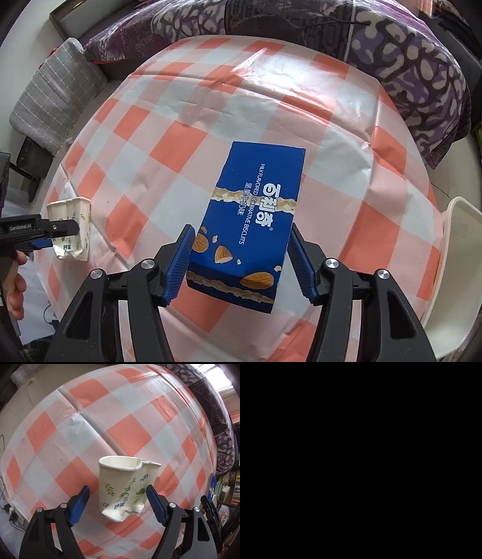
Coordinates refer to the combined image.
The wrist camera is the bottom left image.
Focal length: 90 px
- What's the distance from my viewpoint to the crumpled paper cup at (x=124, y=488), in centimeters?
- Around 9.7 cm.
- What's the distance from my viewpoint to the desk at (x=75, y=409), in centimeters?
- Around 12.0 cm.
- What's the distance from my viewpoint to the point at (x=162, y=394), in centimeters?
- Around 15.2 cm.
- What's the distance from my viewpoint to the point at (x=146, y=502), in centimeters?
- Around 14.9 cm.
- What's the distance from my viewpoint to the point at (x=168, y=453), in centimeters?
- Around 15.7 cm.
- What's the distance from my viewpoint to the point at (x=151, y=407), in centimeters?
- Around 14.8 cm.
